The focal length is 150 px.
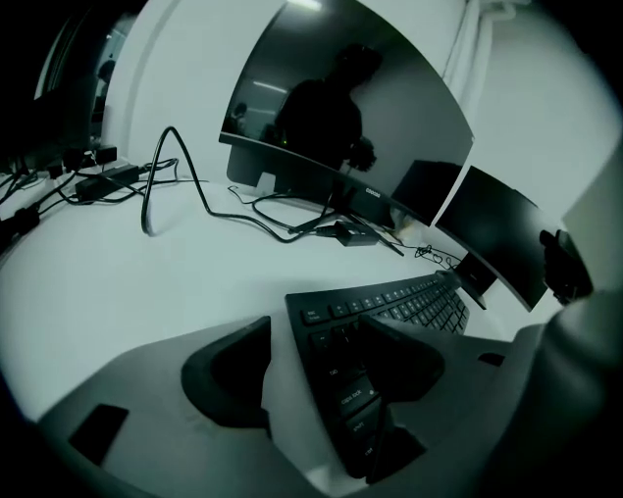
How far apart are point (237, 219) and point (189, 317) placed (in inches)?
6.50

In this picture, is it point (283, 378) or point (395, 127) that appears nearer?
point (283, 378)

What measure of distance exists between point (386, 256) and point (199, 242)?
36.1 cm

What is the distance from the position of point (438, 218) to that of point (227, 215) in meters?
0.75

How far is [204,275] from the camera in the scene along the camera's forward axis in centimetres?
12.5

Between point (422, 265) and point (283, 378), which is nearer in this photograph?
point (283, 378)

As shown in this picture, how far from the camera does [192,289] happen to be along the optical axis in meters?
0.11

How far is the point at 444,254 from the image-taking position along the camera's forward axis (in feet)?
2.20

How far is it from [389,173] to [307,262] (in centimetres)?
26.9

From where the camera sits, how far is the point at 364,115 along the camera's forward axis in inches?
7.89

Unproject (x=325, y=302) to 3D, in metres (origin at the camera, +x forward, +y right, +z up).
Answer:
(0.107, 0.010, -0.040)

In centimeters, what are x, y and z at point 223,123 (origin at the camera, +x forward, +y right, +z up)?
(16.0, -13.2, 18.7)

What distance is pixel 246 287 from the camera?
0.447ft

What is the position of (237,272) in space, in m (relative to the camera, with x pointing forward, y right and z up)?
(0.146, -0.077, -0.024)

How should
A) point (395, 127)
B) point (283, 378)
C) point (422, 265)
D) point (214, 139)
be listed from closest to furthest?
point (283, 378) → point (395, 127) → point (214, 139) → point (422, 265)

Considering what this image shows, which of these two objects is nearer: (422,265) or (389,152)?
(389,152)

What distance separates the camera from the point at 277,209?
30.2 cm

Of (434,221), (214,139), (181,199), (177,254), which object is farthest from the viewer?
(434,221)

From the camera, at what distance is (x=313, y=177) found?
13.45 inches

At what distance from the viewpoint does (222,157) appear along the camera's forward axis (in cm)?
28.2

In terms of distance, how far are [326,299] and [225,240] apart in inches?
5.71

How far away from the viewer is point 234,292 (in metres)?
0.13

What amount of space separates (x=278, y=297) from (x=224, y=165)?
0.34 metres
